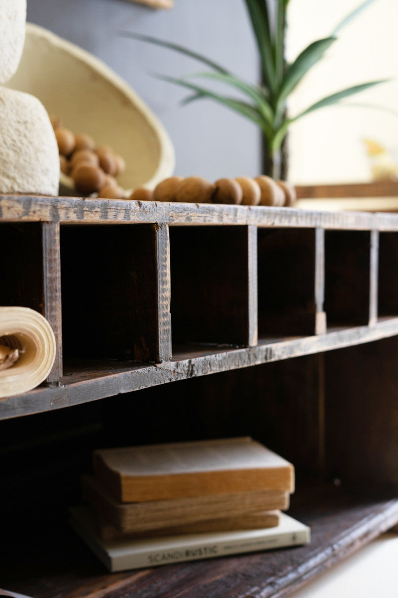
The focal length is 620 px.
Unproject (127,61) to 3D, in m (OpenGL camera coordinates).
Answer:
(-0.17, 0.55, -1.43)

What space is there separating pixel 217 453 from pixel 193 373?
39 centimetres

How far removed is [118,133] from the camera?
122 cm

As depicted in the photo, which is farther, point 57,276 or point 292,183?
point 292,183

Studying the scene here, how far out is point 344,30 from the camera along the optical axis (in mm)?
2133

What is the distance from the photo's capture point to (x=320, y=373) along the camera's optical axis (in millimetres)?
1244

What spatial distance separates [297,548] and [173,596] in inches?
9.4

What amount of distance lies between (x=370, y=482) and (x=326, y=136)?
4.69ft

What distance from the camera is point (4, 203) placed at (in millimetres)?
513

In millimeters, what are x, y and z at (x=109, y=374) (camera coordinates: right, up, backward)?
(-88, -75, -609)

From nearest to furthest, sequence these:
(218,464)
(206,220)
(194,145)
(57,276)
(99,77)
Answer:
1. (57,276)
2. (206,220)
3. (218,464)
4. (99,77)
5. (194,145)

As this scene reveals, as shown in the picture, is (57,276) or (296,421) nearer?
(57,276)

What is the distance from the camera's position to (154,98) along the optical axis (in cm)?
150

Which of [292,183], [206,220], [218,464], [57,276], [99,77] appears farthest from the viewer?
[292,183]

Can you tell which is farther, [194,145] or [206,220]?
[194,145]

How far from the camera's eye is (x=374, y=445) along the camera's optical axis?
3.93 feet

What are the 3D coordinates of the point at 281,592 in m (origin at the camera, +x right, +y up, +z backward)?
(0.11, -0.39, -0.83)

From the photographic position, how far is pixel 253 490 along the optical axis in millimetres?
962

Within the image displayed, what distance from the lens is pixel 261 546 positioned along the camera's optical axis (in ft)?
3.09

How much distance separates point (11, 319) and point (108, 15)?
1089 millimetres

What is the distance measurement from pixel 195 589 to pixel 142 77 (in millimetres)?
1130

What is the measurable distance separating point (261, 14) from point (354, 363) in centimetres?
75

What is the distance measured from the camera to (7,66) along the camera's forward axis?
0.66 meters
